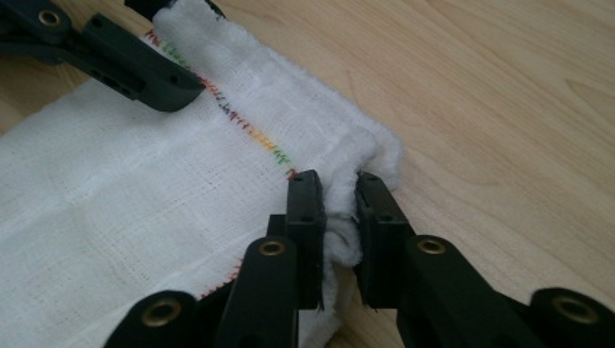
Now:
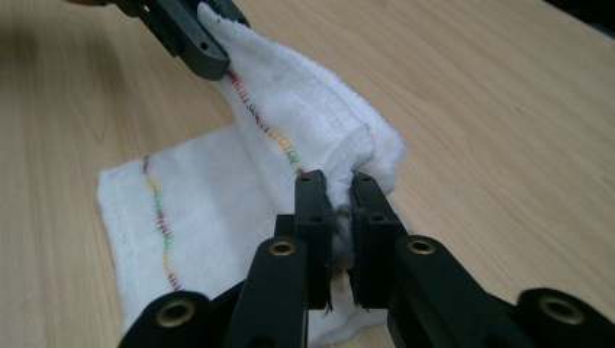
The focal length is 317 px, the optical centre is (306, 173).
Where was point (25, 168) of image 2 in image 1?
out of view
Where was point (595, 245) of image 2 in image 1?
[561, 212]
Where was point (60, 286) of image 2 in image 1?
out of view
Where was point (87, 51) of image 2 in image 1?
out of view
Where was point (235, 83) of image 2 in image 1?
moved
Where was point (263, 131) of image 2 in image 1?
moved
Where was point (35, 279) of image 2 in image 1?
out of view
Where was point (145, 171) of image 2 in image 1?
out of view
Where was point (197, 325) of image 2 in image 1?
on the gripper
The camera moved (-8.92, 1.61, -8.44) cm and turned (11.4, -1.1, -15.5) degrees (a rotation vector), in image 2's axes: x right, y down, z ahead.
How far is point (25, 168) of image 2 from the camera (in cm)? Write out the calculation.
In image 1: out of view, so can't triangulate
Depth by eye ≈ 19.2 cm
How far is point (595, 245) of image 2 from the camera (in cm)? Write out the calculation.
In image 1: (561, 212)
Lens distortion: small
Without the rotation = (561, 212) rotated by (-11.4, 1.1, 15.5) degrees = (559, 354)
Parallax in y = 354 - 245 = 109 px
Pixels from centre = 354 - 173 = 181 px
Depth = (focal length * move down - pixels from centre * move ahead) / parallax = (317 * 1.61 - 181 * (-8.44)) / 109 = (510.37 - (-1527.64)) / 109 = 2038.01 / 109 = 18.7 cm
